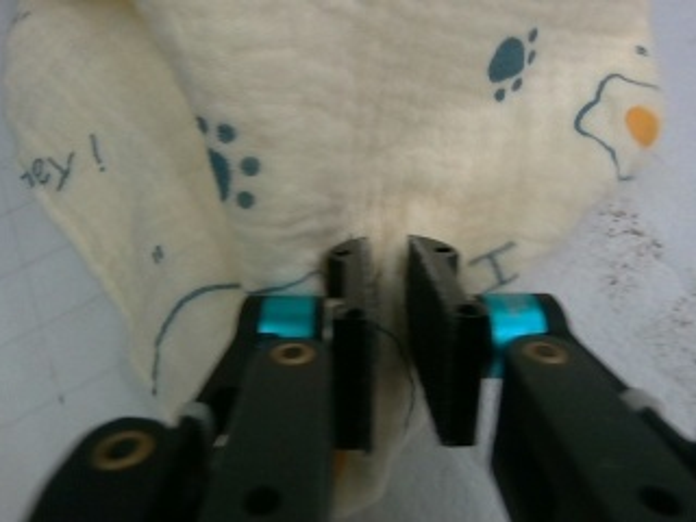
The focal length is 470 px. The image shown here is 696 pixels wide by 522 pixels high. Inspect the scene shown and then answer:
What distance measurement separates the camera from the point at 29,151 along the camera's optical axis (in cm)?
12.3

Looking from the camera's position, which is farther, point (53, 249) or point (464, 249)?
point (53, 249)

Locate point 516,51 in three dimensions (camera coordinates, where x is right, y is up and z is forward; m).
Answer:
(0.041, 0.051, 0.115)

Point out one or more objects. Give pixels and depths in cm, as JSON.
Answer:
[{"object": "cloth", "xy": [368, 120], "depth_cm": 10.5}]

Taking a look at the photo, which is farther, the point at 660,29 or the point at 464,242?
the point at 660,29

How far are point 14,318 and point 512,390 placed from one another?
0.397 feet

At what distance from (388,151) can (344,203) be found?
0.055ft

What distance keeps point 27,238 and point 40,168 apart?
22 millimetres

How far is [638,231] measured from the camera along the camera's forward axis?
0.121 m

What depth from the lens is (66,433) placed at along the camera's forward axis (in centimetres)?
10.6

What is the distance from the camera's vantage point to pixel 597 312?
0.113 m

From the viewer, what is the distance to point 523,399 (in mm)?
61

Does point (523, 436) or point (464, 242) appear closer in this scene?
point (523, 436)

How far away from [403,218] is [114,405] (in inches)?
3.05

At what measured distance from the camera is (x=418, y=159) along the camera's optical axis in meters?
0.109

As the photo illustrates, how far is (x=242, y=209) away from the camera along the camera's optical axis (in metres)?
0.096

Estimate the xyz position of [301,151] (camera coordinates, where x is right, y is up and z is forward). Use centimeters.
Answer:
(-1.0, 2.3, 9.8)

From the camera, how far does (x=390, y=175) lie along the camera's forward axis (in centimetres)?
10.7
